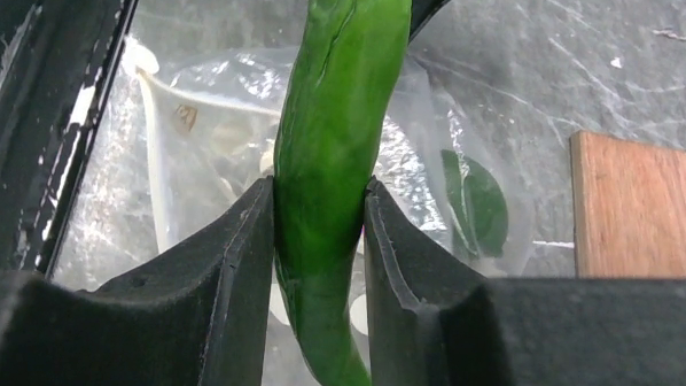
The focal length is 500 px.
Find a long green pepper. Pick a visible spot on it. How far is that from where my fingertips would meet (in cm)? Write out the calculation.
Where the fingertips would meet: at (320, 192), depth ~ 14.9 cm
Long green pepper: at (359, 6), depth ~ 12.1 cm
Ahead = object depth - fingertip depth = 12.1 - 14.9 = -2.8 cm
Right of the fingertips ~ 1.1 cm
Down from the fingertips ~ -4.9 cm
Distance = sqrt(ahead**2 + right**2 + down**2) = sqrt((-2.8)**2 + 1.1**2 + (-4.9)**2) = 5.7 cm
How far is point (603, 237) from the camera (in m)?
0.382
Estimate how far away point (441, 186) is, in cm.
38.5
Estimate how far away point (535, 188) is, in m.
0.401
